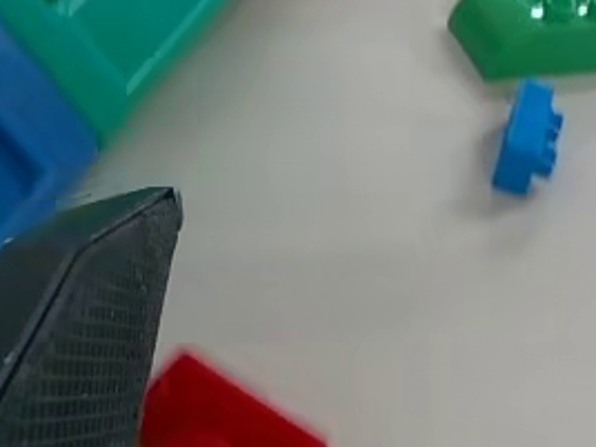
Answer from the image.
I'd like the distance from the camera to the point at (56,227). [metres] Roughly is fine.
0.09 m
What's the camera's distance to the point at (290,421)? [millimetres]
146 mm
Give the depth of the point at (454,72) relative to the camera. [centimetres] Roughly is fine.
26 cm
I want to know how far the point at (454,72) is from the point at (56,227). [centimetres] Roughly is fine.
19 cm
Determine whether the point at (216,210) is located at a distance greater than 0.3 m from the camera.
Nope
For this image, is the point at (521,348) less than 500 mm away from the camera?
Yep
